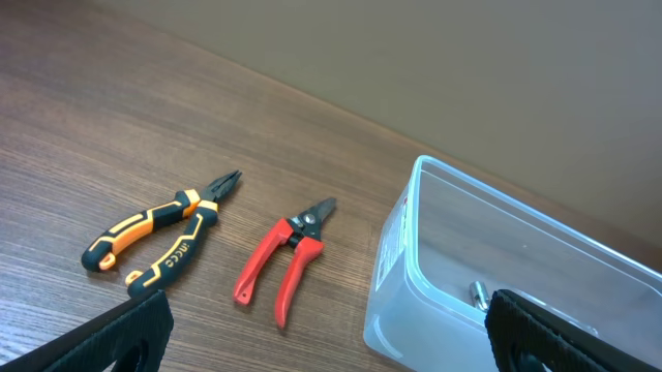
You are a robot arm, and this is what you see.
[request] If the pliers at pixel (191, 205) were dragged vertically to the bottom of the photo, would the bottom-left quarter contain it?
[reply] yes
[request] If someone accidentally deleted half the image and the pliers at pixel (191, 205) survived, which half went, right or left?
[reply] right
